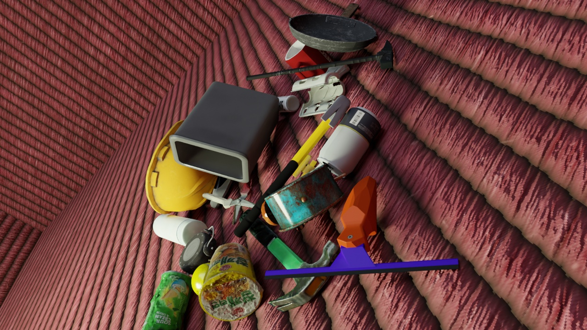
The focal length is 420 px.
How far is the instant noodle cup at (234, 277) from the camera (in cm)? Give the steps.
Opposite edges: (230, 242), (230, 321)
Real size across the line of sight ~ 13.3 cm
Apparent size = 321 - 242 = 79 px
Distance from the camera = focal length * real size / apparent size = 420 * 13.3 / 79 = 70.7 cm
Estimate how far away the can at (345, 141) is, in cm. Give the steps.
Opposite edges: (371, 112), (331, 171)
Real size across the line of sight ~ 12.3 cm
Apparent size = sqrt((371 - 331)**2 + (171 - 112)**2) = 71 px
Distance from the camera = focal length * real size / apparent size = 420 * 12.3 / 71 = 72.8 cm
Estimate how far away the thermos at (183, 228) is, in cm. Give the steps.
Opposite edges: (156, 217), (205, 229)
Real size across the line of sight ~ 12.5 cm
Apparent size = sqrt((205 - 156)**2 + (229 - 217)**2) = 50 px
Distance from the camera = focal length * real size / apparent size = 420 * 12.5 / 50 = 105.0 cm
